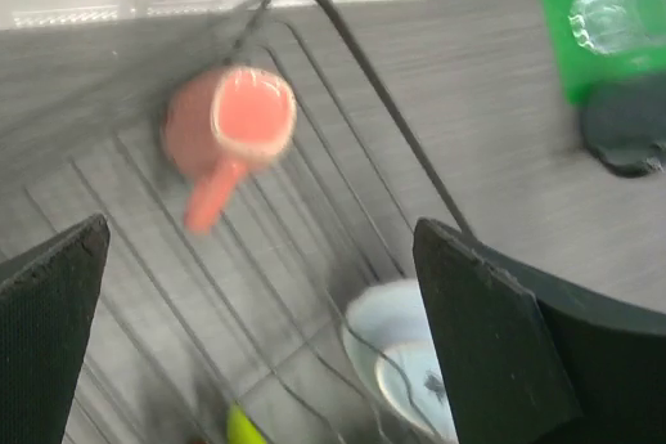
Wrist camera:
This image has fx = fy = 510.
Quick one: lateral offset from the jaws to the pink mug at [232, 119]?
left by 0.018m
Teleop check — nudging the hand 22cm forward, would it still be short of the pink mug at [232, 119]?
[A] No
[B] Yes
[A]
